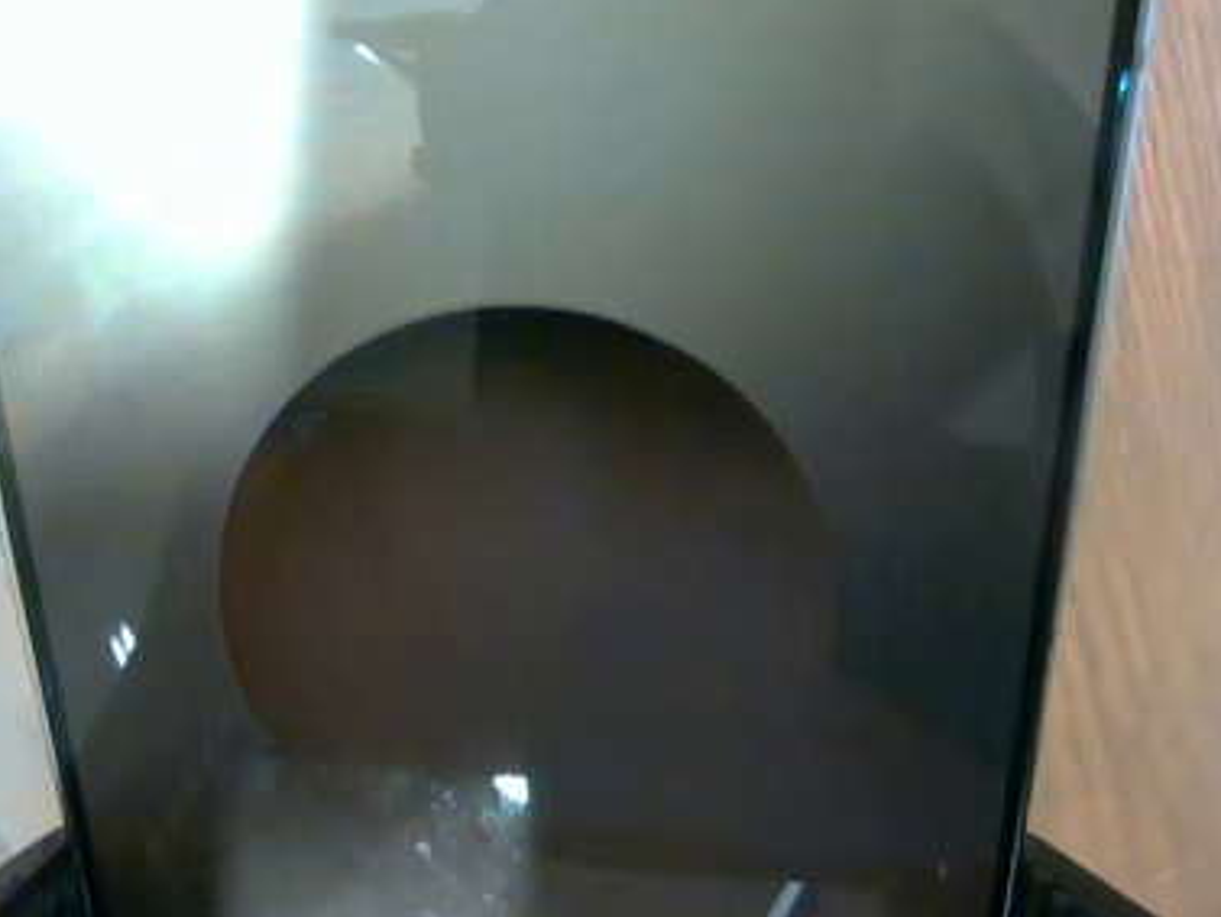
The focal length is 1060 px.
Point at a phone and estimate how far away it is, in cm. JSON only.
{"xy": [536, 257], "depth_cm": 7.1}
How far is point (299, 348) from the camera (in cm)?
7.4
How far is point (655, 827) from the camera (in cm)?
8.5
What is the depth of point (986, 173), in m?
0.068
